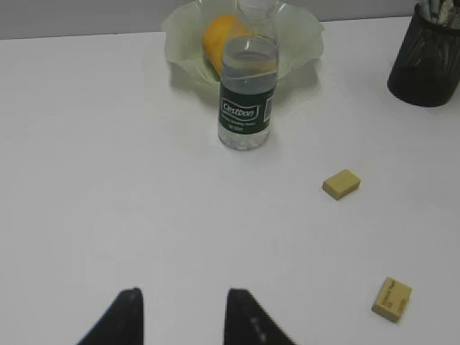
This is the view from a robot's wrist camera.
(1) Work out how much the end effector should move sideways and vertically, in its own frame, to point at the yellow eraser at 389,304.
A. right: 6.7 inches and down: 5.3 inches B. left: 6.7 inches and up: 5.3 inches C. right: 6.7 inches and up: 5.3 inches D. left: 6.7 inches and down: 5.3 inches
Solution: A
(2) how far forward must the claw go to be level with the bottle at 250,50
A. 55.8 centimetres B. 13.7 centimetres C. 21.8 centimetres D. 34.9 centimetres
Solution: D
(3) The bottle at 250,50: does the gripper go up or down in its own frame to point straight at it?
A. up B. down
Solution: A
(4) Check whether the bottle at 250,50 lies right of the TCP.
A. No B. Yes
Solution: B
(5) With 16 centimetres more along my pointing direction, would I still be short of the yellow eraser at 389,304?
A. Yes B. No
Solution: A
